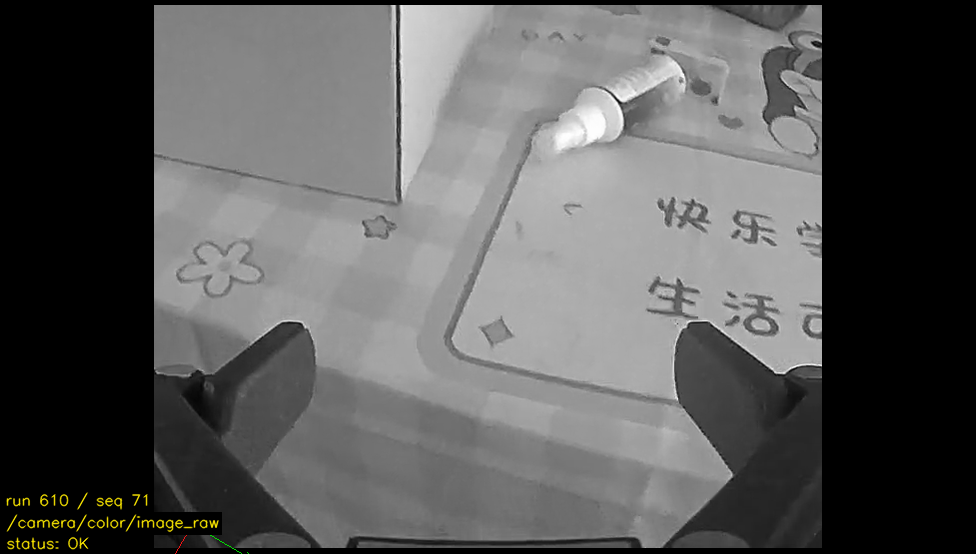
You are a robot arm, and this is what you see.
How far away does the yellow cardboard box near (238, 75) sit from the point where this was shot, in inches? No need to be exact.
13 in

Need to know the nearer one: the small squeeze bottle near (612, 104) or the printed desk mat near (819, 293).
The printed desk mat

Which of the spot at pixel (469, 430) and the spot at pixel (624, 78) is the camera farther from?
The spot at pixel (624, 78)

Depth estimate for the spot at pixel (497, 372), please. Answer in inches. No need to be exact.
12 in

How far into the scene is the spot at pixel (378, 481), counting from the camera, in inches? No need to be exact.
13 in

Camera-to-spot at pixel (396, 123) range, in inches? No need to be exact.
13 in

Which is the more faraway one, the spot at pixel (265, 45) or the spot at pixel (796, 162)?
The spot at pixel (796, 162)

